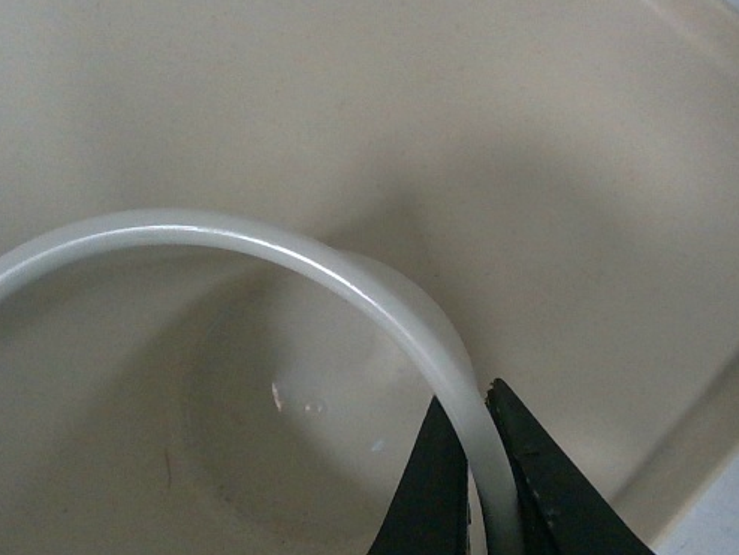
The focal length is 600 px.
How far off is the point at (157,246) from the point at (41,157)? Roughly is fine. The 3D distance between the point at (41,157) and the point at (157,246) comes to 13 cm.
What's the distance to the point at (163,162) from the camera position? Roughly is fine. The distance between the lens and the point at (163,162) is 19 cm.
In this picture, how far from the camera is the point at (479,178)? Roughly is fine. The point at (479,178) sits 18 cm from the camera.
